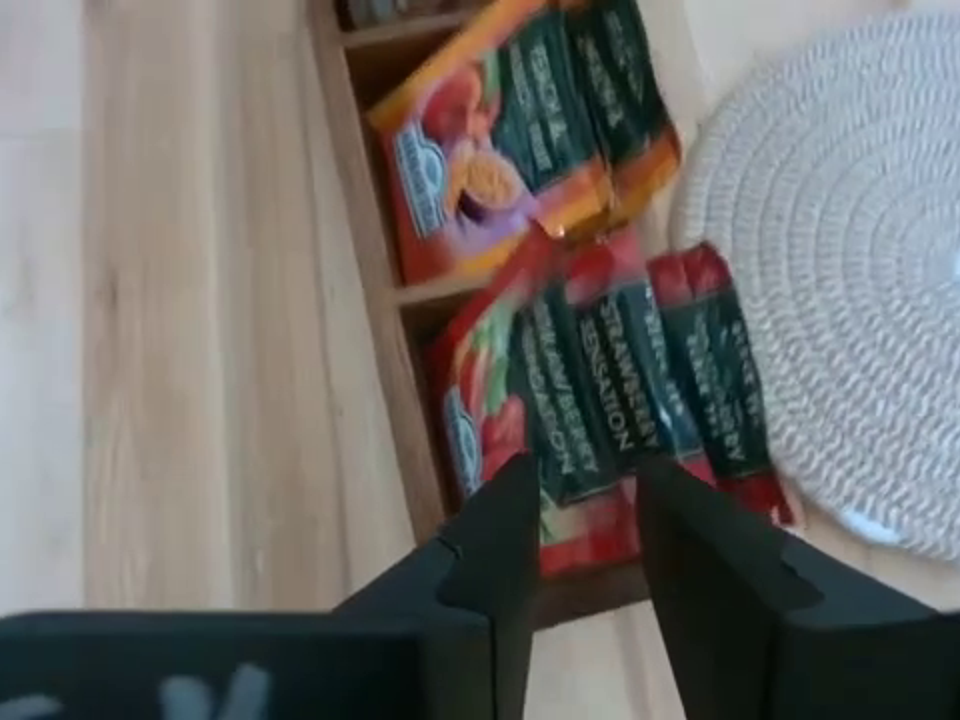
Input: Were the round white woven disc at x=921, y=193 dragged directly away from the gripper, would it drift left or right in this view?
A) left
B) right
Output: B
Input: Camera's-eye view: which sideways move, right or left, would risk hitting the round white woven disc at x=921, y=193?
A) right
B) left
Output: A
